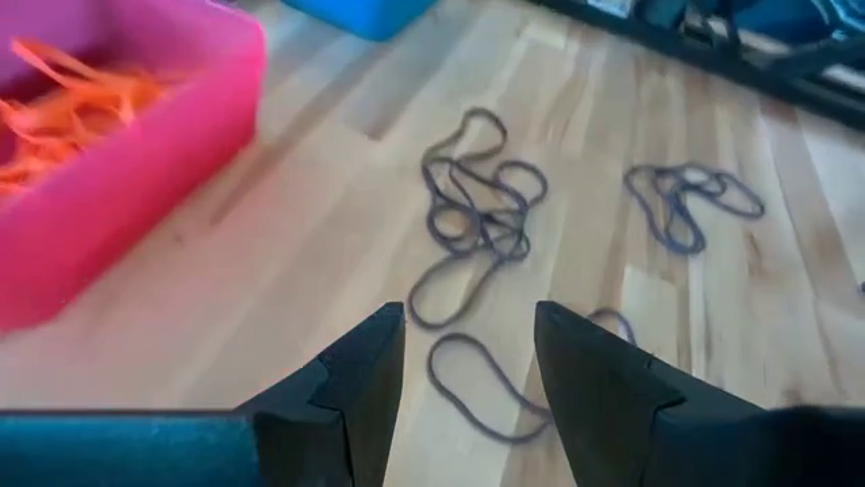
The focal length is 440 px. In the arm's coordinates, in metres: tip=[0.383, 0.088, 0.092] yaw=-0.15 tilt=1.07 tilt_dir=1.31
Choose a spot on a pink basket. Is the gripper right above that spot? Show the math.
Pink basket: pixel (73, 222)
Spot straight below the gripper: (413, 445)
Error right in the image ≈ -0.144 m
Error up in the image ≈ 0.061 m
Image right, in the arm's axes = (cos(yaw), sin(yaw)) = (cos(-0.15), sin(-0.15)) = (0.989, -0.149)
Image up, in the arm's axes = (-sin(yaw), cos(yaw)) = (0.149, 0.989)
Move = error right × image right + error up × image up = -0.144 × (0.989, -0.149) + 0.061 × (0.149, 0.989) = (-0.133, 0.082) m
Target = tip + move = (0.383, 0.088) + (-0.133, 0.082) = (0.250, 0.170) m
Distance to move = √((-0.133)² + 0.082²) = 0.156 m
Lined up (within 0.02 m)? 0.156 ≥ 0.02, so no
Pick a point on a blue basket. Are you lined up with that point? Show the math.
Blue basket: pixel (358, 20)
Spot straight below the gripper: (413, 445)
Error right in the image ≈ -0.060 m
Error up in the image ≈ 0.327 m
Image right, in the arm's axes = (cos(yaw), sin(yaw)) = (cos(-0.15), sin(-0.15)) = (0.989, -0.149)
Image up, in the arm's axes = (-sin(yaw), cos(yaw)) = (0.149, 0.989)
Move = error right × image right + error up × image up = -0.060 × (0.989, -0.149) + 0.327 × (0.149, 0.989) = (-0.011, 0.332) m
Target = tip + move = (0.383, 0.088) + (-0.011, 0.332) = (0.372, 0.420) m
Distance to move = √((-0.011)² + 0.332²) = 0.332 m
Lined up (within 0.02 m)? 0.332 ≥ 0.02, so no
